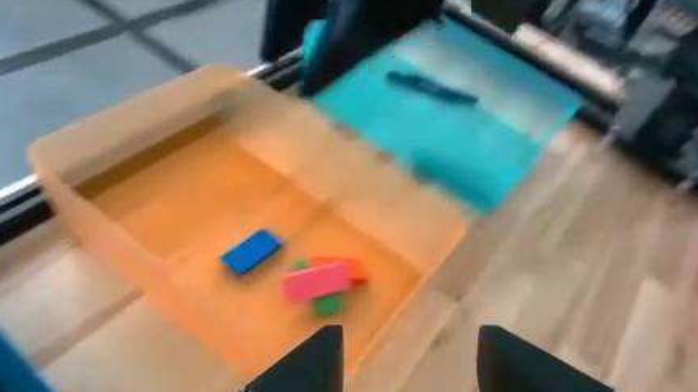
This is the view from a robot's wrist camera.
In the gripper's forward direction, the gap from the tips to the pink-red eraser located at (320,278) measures 0.26 meters.
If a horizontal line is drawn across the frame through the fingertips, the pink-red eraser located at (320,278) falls above it.
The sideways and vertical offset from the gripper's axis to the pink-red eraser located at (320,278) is 0.05 meters left and 0.09 meters down.
